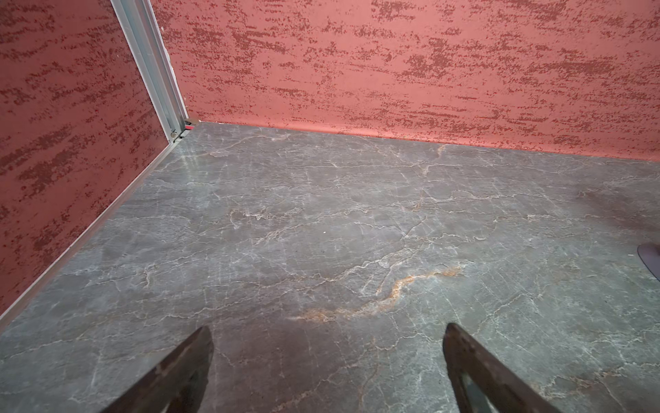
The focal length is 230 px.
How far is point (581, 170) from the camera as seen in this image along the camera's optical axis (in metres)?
0.383

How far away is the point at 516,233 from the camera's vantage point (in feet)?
0.907

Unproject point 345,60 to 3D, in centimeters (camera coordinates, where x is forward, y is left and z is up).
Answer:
(36.7, -2.9, 21.3)

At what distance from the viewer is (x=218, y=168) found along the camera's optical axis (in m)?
0.323

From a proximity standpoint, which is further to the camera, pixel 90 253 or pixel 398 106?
pixel 398 106

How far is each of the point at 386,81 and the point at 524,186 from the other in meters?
0.258

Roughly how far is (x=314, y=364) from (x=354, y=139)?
321 mm

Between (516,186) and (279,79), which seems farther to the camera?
(279,79)

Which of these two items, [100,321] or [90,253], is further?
[90,253]

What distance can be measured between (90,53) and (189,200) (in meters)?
0.213

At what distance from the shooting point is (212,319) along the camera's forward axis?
18.7 centimetres

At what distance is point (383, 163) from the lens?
0.358 metres

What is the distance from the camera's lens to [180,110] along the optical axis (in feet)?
1.368

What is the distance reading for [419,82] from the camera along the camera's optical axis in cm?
38.3

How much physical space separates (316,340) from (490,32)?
43.9cm

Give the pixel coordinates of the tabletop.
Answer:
(321, 221)

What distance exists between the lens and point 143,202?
270mm

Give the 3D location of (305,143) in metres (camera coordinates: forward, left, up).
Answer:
(0.385, 0.037, 0.095)
